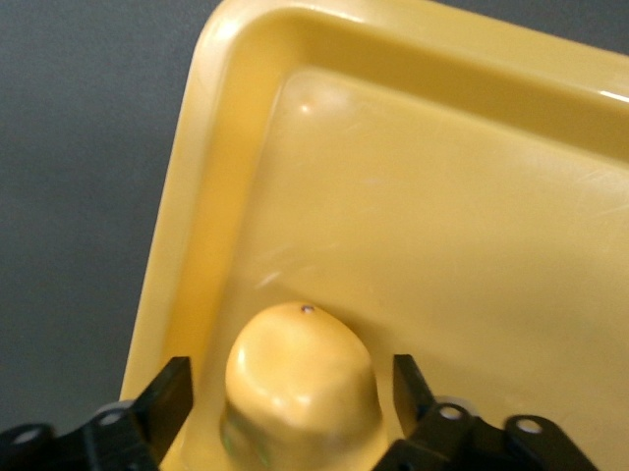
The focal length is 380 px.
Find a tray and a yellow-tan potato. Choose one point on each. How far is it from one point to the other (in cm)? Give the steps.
Tray: at (442, 196), depth ≈ 15.7 cm
Yellow-tan potato: at (300, 377), depth ≈ 13.5 cm
Gap across the image ≈ 8.8 cm
Depth gap = 15.7 − 13.5 = 2.2 cm
Distance = √(gap across the image² + depth gap²) = √(8.8² + 2.2²) = 9.1 cm
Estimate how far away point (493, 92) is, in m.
0.140
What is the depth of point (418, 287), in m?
0.165
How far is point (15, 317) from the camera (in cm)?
21.2
